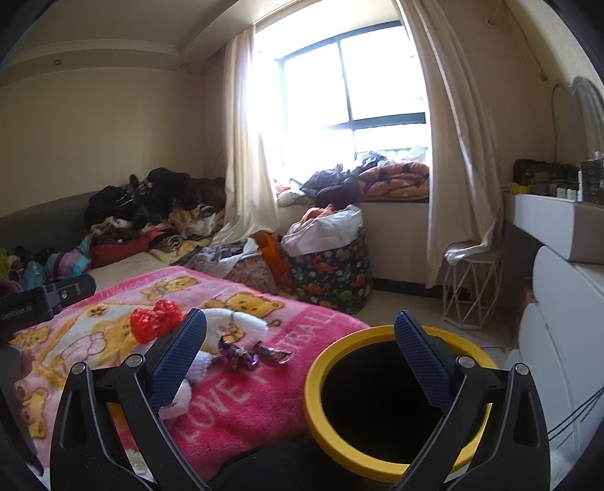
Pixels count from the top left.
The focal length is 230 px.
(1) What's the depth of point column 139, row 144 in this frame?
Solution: 1.90 m
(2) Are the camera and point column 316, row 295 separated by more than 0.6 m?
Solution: yes
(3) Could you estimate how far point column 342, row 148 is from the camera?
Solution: 2.25 m
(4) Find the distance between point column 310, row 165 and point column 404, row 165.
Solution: 1.30 m
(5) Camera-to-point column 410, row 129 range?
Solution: 1.78 m
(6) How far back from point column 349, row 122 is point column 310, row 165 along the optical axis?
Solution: 0.34 m
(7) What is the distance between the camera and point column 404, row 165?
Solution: 1.34 m
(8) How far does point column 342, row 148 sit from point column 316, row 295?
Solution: 1.62 m
